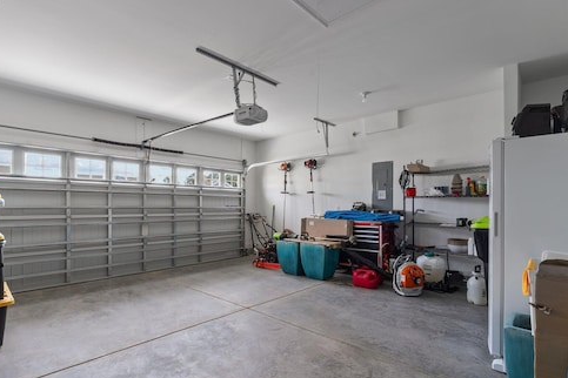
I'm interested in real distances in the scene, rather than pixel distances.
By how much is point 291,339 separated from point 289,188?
4.99 m

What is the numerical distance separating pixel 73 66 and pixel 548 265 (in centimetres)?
515

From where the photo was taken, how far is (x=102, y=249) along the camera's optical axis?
17.2 feet

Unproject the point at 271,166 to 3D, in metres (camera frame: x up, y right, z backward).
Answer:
(0.61, -0.39, -8.06)

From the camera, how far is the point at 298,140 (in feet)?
24.7

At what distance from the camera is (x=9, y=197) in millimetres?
4306

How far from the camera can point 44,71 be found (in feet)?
12.6

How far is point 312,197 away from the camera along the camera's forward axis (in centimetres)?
715

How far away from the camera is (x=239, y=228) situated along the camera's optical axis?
7710 mm

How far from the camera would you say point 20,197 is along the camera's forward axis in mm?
4404

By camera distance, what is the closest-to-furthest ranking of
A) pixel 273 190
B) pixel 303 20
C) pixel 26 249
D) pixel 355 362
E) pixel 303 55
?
pixel 355 362, pixel 303 20, pixel 303 55, pixel 26 249, pixel 273 190

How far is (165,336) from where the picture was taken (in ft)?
9.45

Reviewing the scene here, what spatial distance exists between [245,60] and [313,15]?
114cm

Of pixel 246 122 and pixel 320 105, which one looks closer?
pixel 246 122

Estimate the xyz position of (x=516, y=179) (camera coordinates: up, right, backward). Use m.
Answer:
(0.07, 1.79, -2.37)

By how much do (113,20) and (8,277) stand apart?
4.09 m

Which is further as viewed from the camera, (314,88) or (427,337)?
(314,88)

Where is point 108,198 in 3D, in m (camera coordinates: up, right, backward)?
(-0.20, -3.32, -5.34)

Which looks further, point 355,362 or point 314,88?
point 314,88

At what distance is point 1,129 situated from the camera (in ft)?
14.1

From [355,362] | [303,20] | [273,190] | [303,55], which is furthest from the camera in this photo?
[273,190]

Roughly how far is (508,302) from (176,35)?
390 cm

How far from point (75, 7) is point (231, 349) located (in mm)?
3415
